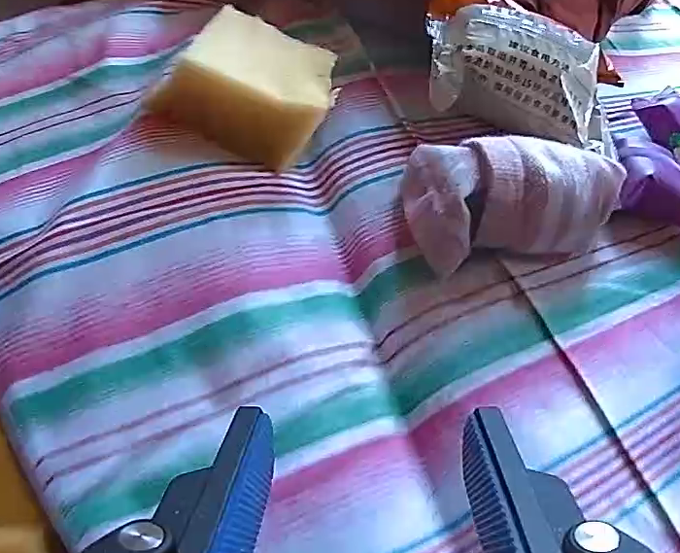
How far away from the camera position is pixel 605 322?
241mm

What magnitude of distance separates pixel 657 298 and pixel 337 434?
0.16 m

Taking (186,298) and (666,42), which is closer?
(186,298)

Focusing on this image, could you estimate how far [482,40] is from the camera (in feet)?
0.85

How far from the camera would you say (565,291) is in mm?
247

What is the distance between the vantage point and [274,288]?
0.23m

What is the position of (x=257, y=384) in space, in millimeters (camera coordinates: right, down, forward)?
(-29, 38, 208)

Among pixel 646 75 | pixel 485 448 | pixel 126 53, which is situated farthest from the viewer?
pixel 646 75

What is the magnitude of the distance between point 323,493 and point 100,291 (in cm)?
11.4

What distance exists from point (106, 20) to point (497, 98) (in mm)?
234

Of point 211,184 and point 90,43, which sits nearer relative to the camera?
point 211,184

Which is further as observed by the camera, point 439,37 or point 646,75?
point 646,75

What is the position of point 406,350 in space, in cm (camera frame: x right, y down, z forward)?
(2.6, 2.9, 23.0)

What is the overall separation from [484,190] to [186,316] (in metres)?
0.12

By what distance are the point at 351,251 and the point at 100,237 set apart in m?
0.11

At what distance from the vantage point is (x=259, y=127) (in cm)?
25.7

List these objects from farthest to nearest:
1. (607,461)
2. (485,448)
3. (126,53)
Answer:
(126,53), (607,461), (485,448)

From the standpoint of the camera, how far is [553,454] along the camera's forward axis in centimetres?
20.2

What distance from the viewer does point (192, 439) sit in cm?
19.5

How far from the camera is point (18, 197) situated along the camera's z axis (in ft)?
0.81

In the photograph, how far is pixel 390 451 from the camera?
0.664ft

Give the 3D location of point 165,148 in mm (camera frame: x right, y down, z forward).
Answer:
(-80, -58, 261)

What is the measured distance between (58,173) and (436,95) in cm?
18.4
